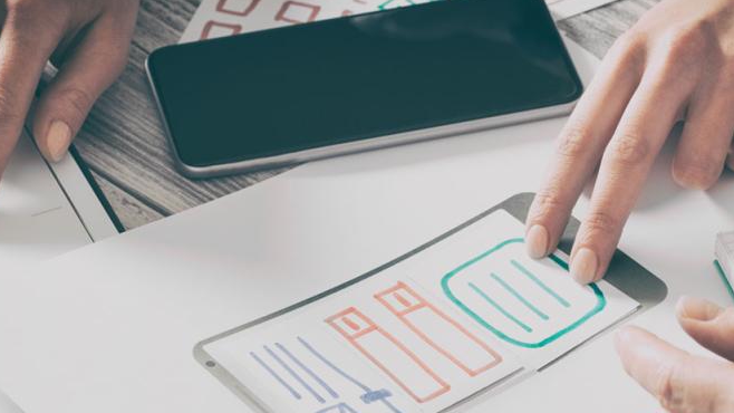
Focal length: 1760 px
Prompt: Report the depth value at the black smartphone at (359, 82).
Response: I'd estimate 26.2 in.

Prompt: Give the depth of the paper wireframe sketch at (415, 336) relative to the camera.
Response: Around 22.9 in.

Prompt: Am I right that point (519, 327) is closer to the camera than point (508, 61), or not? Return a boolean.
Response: true

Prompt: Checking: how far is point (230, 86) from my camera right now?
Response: Around 26.1 in.

